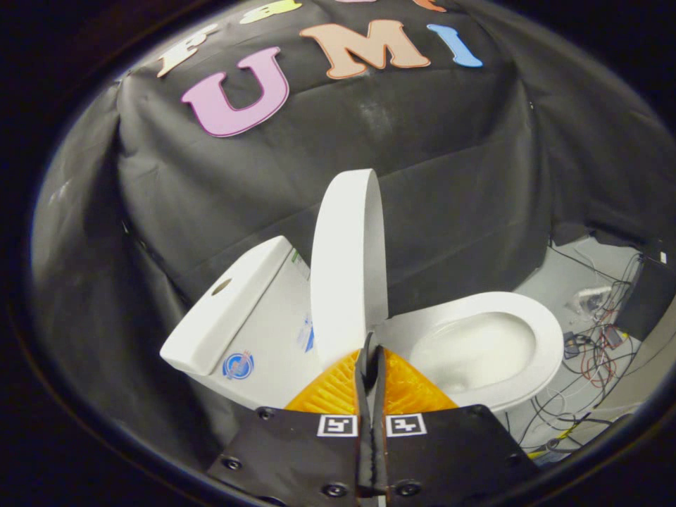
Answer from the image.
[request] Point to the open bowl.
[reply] (482, 345)
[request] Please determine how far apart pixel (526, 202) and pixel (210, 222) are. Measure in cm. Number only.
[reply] 116.0
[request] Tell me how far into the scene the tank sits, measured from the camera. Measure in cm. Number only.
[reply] 26.9
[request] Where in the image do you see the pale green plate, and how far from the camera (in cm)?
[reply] No pale green plate in view
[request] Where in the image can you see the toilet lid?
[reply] (348, 263)
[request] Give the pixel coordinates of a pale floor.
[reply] (556, 281)
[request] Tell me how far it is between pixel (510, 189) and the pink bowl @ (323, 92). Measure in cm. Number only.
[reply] No pink bowl in view
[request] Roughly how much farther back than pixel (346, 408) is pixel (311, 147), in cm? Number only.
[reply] 49.7
